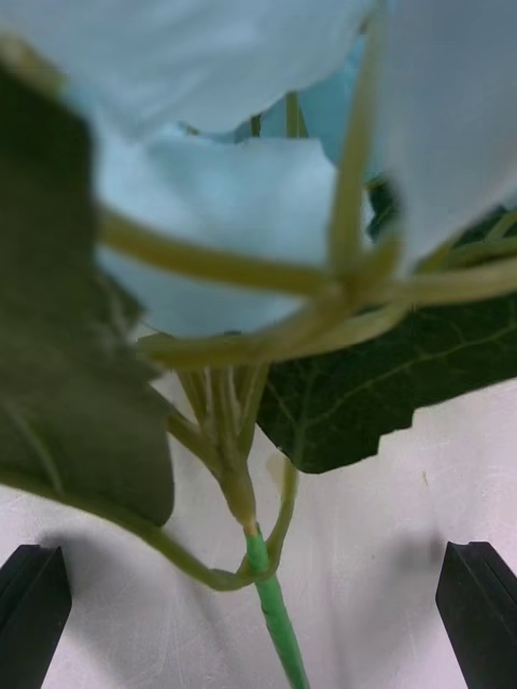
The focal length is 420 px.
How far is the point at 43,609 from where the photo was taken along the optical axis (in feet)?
0.287

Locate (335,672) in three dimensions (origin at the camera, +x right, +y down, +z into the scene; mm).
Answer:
(20, 84, 107)

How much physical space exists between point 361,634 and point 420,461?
4.8cm

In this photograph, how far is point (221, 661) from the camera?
0.106 m

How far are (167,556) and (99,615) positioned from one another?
0.076 feet

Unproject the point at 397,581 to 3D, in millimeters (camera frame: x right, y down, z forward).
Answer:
(36, 60, 106)

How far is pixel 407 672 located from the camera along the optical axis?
0.108 m

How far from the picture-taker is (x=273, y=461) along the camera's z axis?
0.102 meters

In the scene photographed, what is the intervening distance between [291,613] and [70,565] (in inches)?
2.20

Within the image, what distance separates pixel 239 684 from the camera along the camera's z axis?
0.349 feet

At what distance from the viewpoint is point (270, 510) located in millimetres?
103

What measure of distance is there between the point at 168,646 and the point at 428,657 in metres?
0.067

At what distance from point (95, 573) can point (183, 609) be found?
0.077ft

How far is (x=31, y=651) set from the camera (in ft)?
0.277

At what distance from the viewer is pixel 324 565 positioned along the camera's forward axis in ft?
0.345

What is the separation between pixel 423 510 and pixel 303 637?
0.146 feet

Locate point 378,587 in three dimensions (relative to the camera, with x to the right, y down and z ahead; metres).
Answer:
(0.031, 0.062, 0.106)

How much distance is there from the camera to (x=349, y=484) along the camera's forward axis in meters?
0.104
